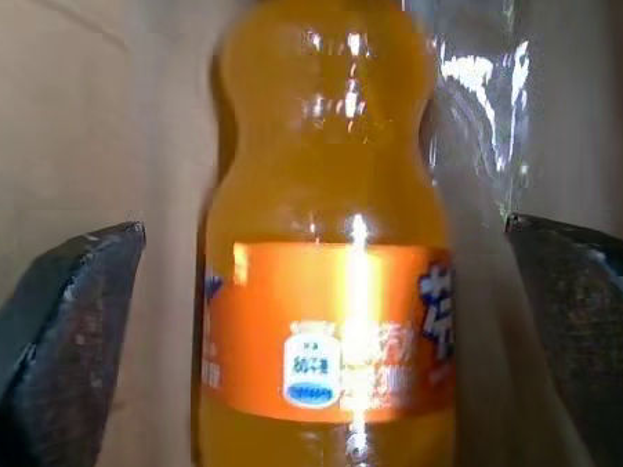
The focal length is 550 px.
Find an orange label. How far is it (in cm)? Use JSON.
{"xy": [323, 333], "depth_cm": 10.9}
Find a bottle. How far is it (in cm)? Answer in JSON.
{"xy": [326, 402], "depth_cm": 10.4}
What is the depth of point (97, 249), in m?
0.08
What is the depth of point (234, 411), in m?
0.11
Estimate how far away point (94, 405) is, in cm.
7.6
